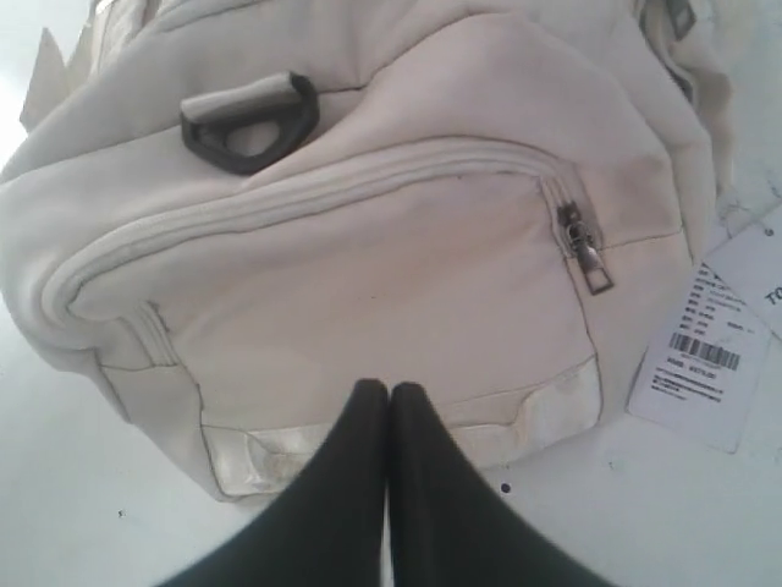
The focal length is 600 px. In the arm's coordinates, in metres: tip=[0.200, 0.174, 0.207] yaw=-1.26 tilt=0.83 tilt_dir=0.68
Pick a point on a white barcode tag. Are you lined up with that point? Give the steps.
White barcode tag: at (697, 384)
Where the gripper would land if it went straight down: (531, 488)
Error right in the picture ≈ 0.081 m
Error up in the picture ≈ 0.046 m
Picture right, in the arm's axes = (cos(yaw), sin(yaw)) = (cos(-1.26), sin(-1.26)) = (0.306, -0.952)
Picture up, in the arm's axes = (-sin(yaw), cos(yaw)) = (0.952, 0.306)
Move = error right × picture right + error up × picture up = 0.081 × (0.306, -0.952) + 0.046 × (0.952, 0.306) = (0.069, -0.063) m
Goal = tip + move = (0.200, 0.174) + (0.069, -0.063) = (0.269, 0.111) m
Distance to move = √(0.069² + (-0.063)²) = 0.093 m
Lined up (within 0.02 m)? 0.093 ≥ 0.02, so no
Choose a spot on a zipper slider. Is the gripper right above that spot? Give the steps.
Zipper slider: at (599, 278)
Where the gripper would land if it went straight down: (531, 488)
Error right in the picture ≈ 0.044 m
Error up in the picture ≈ 0.072 m
Picture right, in the arm's axes = (cos(yaw), sin(yaw)) = (cos(-1.26), sin(-1.26)) = (0.306, -0.952)
Picture up, in the arm's axes = (-sin(yaw), cos(yaw)) = (0.952, 0.306)
Move = error right × picture right + error up × picture up = 0.044 × (0.306, -0.952) + 0.072 × (0.952, 0.306) = (0.082, -0.020) m
Goal = tip + move = (0.200, 0.174) + (0.082, -0.020) = (0.282, 0.154) m
Distance to move = √(0.082² + (-0.020)²) = 0.084 m
Lined up (within 0.02 m)? 0.084 ≥ 0.02, so no
